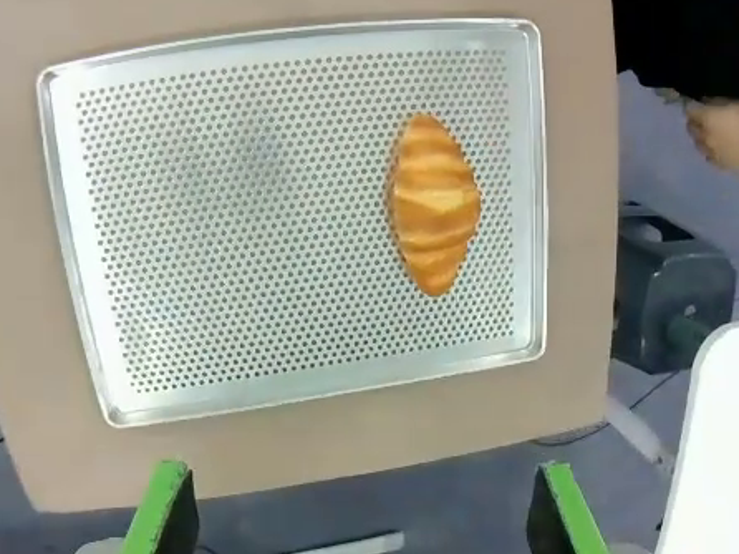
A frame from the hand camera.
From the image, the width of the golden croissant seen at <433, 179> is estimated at 6.9cm.
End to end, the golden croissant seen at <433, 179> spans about 14.2cm.
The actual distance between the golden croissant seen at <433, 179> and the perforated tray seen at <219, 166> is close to 16.5cm.
